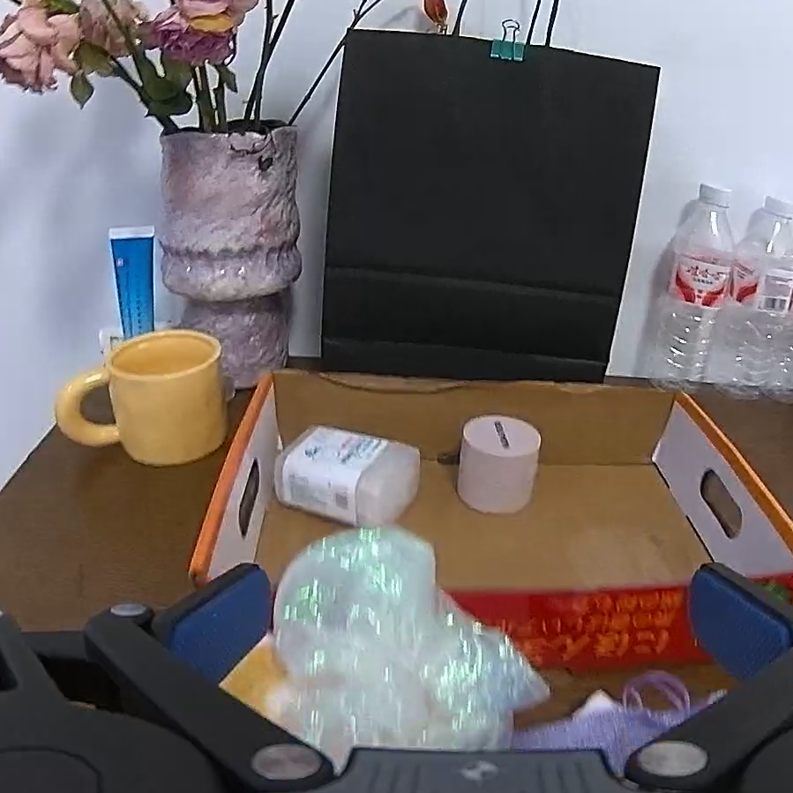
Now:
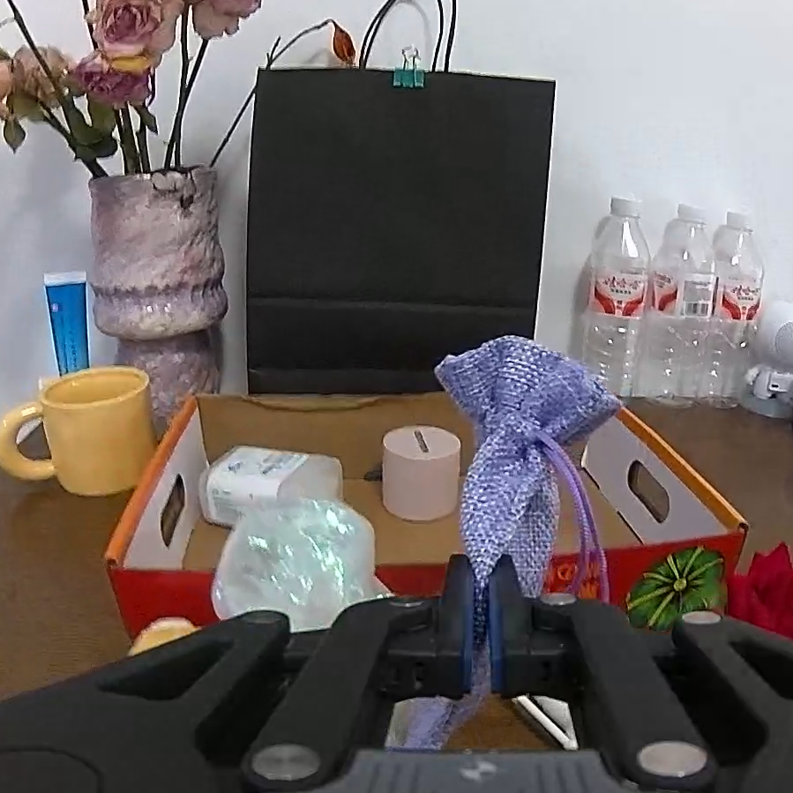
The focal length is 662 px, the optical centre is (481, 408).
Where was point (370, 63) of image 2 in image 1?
[465, 28]
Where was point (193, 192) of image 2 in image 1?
[272, 153]
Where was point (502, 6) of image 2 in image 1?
out of view
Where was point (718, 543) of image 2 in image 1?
[790, 579]
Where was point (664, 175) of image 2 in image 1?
[754, 164]
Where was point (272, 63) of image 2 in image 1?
[359, 20]
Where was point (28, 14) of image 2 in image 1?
out of view
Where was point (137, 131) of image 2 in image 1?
[214, 89]
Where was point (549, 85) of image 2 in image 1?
[654, 70]
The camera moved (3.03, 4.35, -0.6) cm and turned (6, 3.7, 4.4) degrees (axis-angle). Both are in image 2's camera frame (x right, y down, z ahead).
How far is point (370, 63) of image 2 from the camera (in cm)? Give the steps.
Same point in image 1: (465, 28)
Lens distortion: too large to triangulate
Estimated depth: about 58.4 cm
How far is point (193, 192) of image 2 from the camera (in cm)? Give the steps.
Same point in image 1: (272, 153)
Lens distortion: too large to triangulate
Estimated depth: about 50.5 cm
